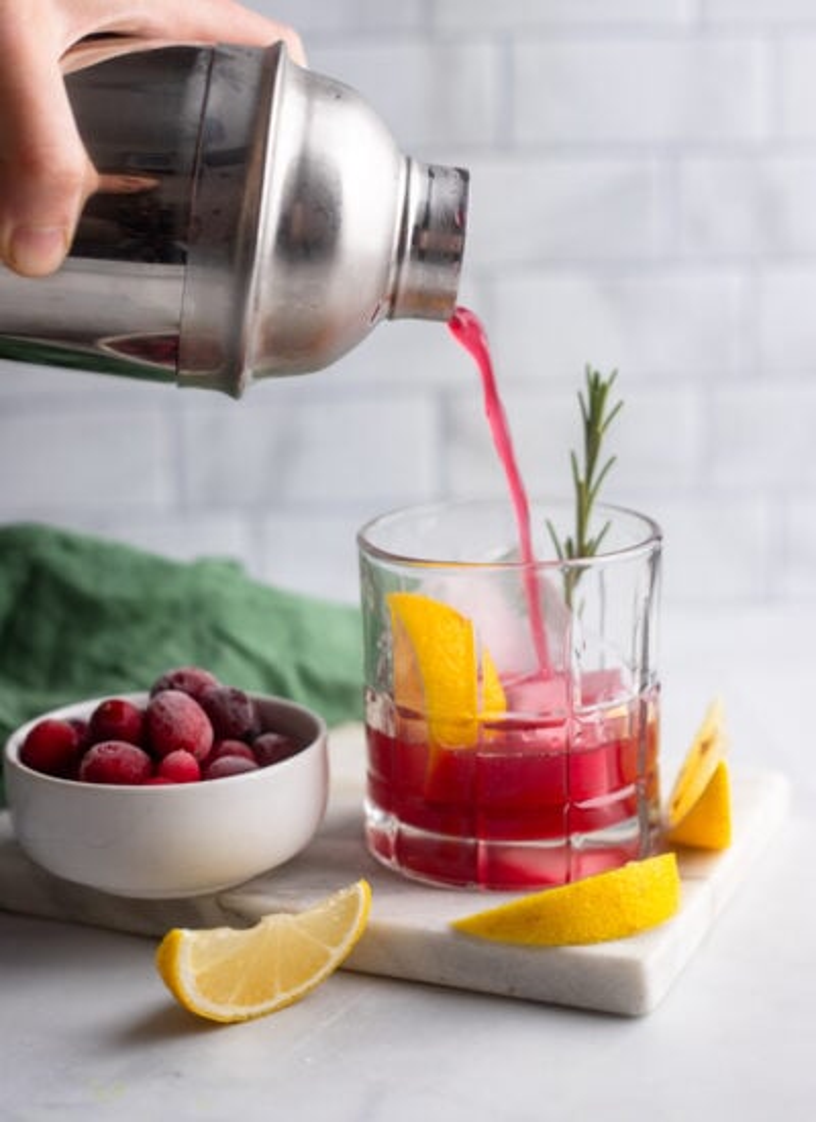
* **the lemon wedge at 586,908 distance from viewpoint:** 701 millimeters
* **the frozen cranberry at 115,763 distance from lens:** 721 millimeters
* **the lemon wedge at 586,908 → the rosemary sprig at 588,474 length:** 124 millimeters
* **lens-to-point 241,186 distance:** 660 millimeters
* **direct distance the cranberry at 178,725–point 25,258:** 149 millimeters
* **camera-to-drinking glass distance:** 744 millimeters
